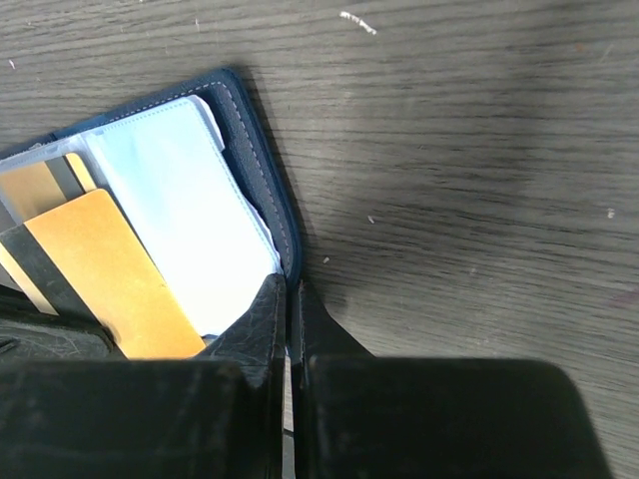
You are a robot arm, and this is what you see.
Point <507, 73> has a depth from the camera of 9 cm.
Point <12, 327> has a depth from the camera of 17 cm.
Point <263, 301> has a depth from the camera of 12 cm.
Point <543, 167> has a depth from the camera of 10 cm.
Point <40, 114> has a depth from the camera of 17 cm.
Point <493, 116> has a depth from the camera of 10 cm.
